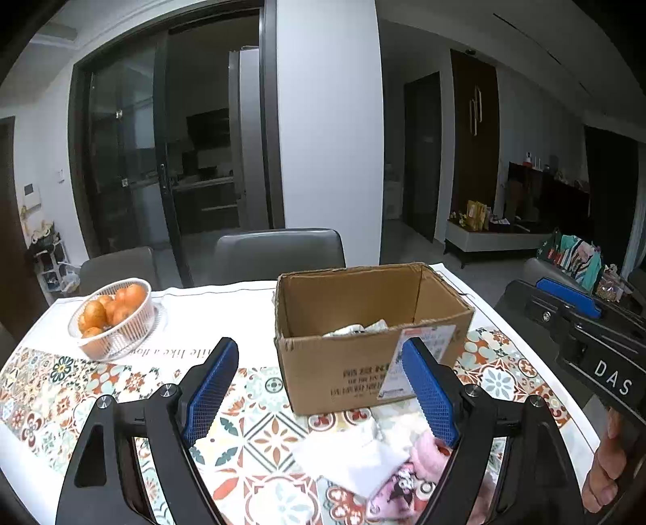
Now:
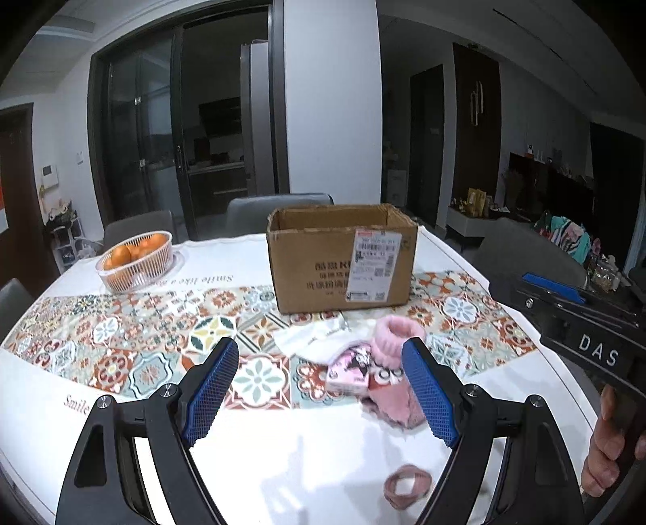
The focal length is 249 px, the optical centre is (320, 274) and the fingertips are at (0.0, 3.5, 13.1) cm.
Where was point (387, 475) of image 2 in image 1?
out of view
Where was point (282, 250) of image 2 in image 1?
[298, 360]
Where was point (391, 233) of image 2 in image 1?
[443, 326]
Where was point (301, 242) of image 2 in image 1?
[327, 349]
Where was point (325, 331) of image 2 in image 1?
[357, 445]
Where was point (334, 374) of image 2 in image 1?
[376, 508]
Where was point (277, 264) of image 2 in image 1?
[292, 374]
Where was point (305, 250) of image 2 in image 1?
[330, 357]
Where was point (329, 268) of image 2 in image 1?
[361, 374]
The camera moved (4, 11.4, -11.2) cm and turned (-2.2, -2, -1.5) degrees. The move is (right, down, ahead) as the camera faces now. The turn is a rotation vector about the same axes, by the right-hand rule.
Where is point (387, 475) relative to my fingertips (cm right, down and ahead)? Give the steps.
Match in image 1: out of view, so can't triangulate
Estimated depth ≈ 18.9 cm
Right of the camera ≈ 7.0 cm
Down from the camera ≈ 21.0 cm
From the fingertips = (right, down, depth) - fingertips = (7.0, 21.0, 18.9) - (0.0, 3.5, 13.1) = (7.0, 17.5, 5.8) cm
Between the fingers? no
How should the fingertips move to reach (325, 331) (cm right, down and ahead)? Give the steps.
Match in image 1: (357, 445)
Lens distortion: too large to triangulate
Estimated depth ≈ 36.9 cm
Right of the camera ≈ 0.8 cm
Down from the camera ≈ 8.6 cm
From the fingertips = (right, down, depth) - fingertips = (0.8, 8.6, 36.9) - (0.0, 3.5, 13.1) = (0.8, 5.1, 23.8) cm
Between the fingers? no
